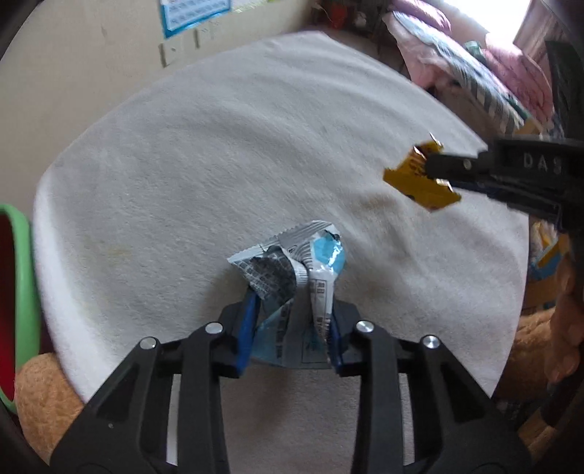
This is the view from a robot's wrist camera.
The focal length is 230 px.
Operator: Compare the depth of the silver-blue wrapper at [292, 269] and the surface at [462, 352]; which is closer to the camera?
Robot: the silver-blue wrapper at [292, 269]
Operator: Of the two, the surface at [392, 107] and the surface at [207, 201], which one is farther back?
Robot: the surface at [392, 107]
Operator: What is the depth value of the surface at [416, 357] (centimetres)?
Robot: 6.2 cm
Operator: What distance is the surface at [128, 313] from the camera at (centimetres)?
Robot: 11.2 cm
Operator: Please report the distance between the lens and the surface at [131, 328]. I need it in centimetres.
Robot: 10.9 cm
Operator: Depth estimate for the surface at [288, 251], please. I need it in centimetres.
Robot: 10.9 cm
